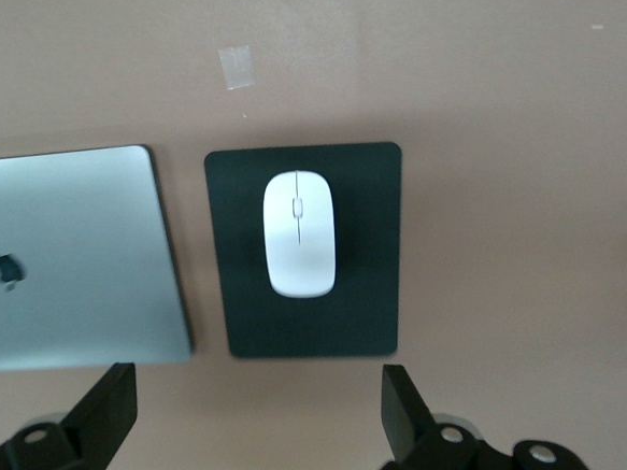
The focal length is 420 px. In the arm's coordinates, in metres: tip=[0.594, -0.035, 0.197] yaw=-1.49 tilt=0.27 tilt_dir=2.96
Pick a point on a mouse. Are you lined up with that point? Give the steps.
Mouse: at (298, 200)
Spot straight below the gripper: (290, 209)
Error right in the image ~ 0.007 m
Error up in the image ~ 0.007 m
Image right, in the arm's axes = (cos(yaw), sin(yaw)) = (cos(-1.49), sin(-1.49)) = (0.081, -0.997)
Image up, in the arm's axes = (-sin(yaw), cos(yaw)) = (0.997, 0.081)
Move = error right * image right + error up * image up = 0.007 * (0.081, -0.997) + 0.007 * (0.997, 0.081) = (0.008, -0.006) m
New position = tip + move = (0.594, -0.035) + (0.008, -0.006) = (0.602, -0.041) m
Length of the move = sqrt(0.008**2 + (-0.006)**2) = 0.010 m
Lined up (within 0.02 m)? 0.010 < 0.02, so yes
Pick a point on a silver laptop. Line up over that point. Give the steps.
Silver laptop: at (57, 271)
Spot straight below the gripper: (290, 209)
Error right in the image ~ -0.214 m
Error up in the image ~ -0.060 m
Image right, in the arm's axes = (cos(yaw), sin(yaw)) = (cos(-1.49), sin(-1.49)) = (0.081, -0.997)
Image up, in the arm's axes = (-sin(yaw), cos(yaw)) = (0.997, 0.081)
Move = error right * image right + error up * image up = -0.214 * (0.081, -0.997) + (-0.060) * (0.997, 0.081) = (-0.077, 0.208) m
New position = tip + move = (0.594, -0.035) + (-0.077, 0.208) = (0.517, 0.173) m
Length of the move = sqrt((-0.077)**2 + 0.208**2) = 0.222 m
Lined up before moving (within 0.02 m)? 0.222 >= 0.02, so no
